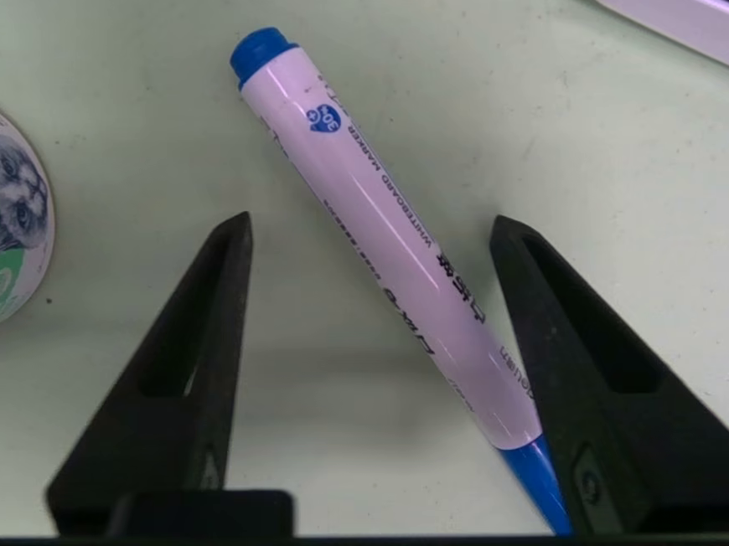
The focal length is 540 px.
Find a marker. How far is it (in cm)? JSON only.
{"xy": [395, 254], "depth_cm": 11.6}
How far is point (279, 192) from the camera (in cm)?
13.0
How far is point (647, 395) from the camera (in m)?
0.082
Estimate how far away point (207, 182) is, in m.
0.130
